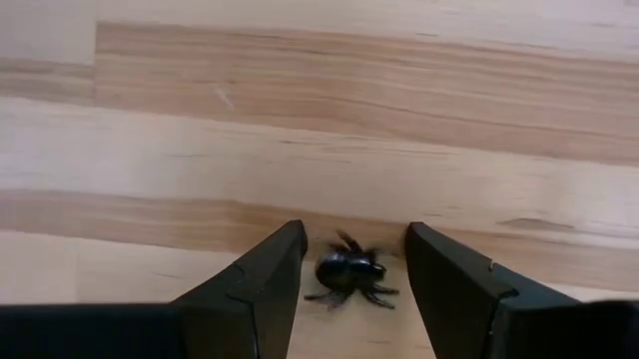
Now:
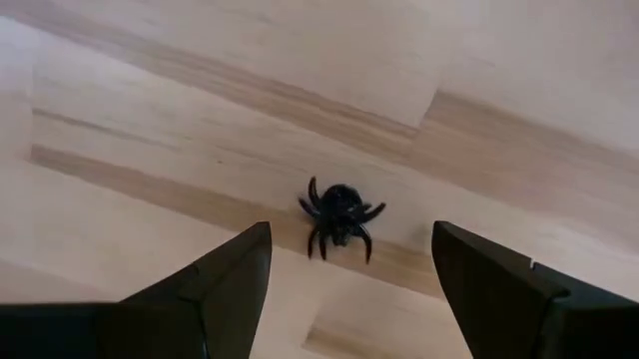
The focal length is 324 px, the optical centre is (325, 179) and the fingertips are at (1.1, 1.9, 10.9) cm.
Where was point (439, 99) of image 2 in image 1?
[104, 30]
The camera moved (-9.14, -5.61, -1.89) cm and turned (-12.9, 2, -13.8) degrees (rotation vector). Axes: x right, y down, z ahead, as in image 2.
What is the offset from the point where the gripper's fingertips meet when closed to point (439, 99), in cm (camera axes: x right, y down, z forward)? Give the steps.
Match in image 1: (104, 30)
Lens distortion: small
Without the rotation = (104, 30) rotated by (12.9, -2, 13.8) degrees = (108, -140)
Parallax in x = 108 - 439 = -331 px
Pixels from centre = 108 - 325 = -217 px
Depth = (focal length · move right - pixels from centre · move ahead) / parallax = (324 · (-9.14) - (-217) · (-1.89)) / (-331) = (-2961.36 - 410.13) / (-331) = -3371.49 / (-331) = 10.2 cm
Right of the camera = (x - centre x) · depth / focal length = (439 - 325) · 10.2 / 324 = 3.6 cm
Down from the camera = (y - centre y) · depth / focal length = (99 - 179) · 10.2 / 324 = -2.5 cm
From the fingertips = (right, down, depth) - fingertips = (3.6, -2.5, 10.2) - (1.1, 1.9, 10.9) = (2.5, -4.4, -0.7) cm
Between the fingers? no
